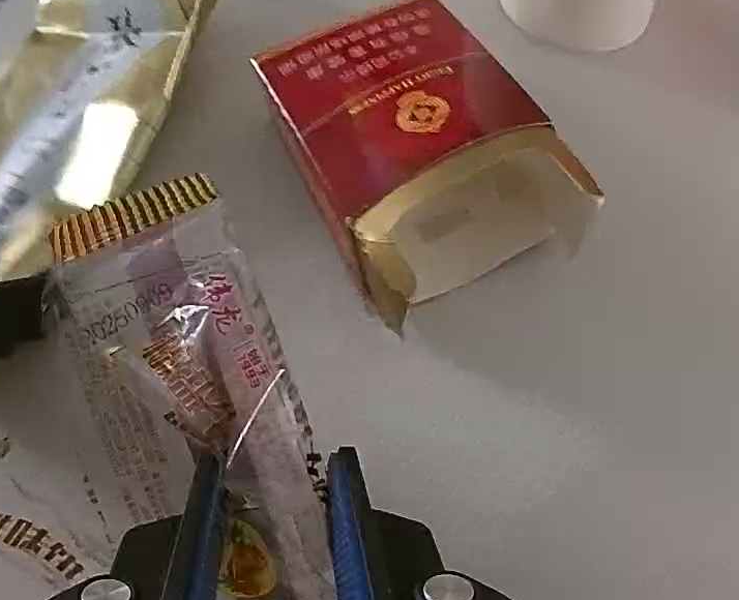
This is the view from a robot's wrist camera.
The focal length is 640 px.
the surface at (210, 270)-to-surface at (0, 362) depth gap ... 2 cm
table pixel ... (734, 367)
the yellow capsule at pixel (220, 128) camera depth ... yellow capsule not visible
